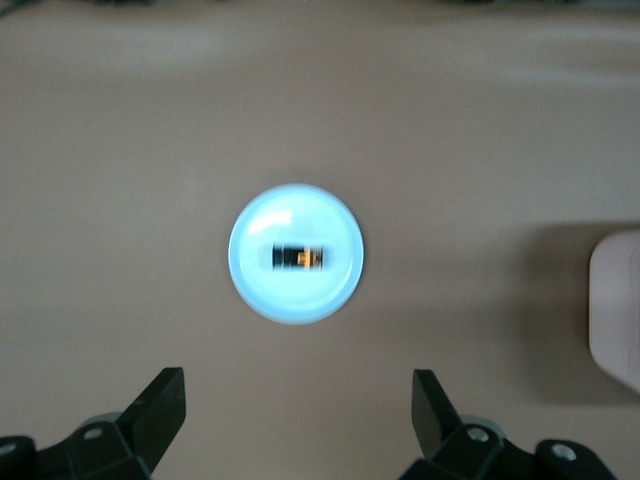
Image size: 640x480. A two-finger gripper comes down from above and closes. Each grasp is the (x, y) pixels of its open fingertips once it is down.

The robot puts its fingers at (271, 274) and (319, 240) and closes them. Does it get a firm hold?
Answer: No

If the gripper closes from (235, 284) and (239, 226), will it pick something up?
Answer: No

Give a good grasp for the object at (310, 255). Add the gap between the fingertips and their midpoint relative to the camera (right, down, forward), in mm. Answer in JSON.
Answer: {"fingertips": [[294, 235], [297, 276]], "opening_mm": 58, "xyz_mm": [-38, 16, 544]}

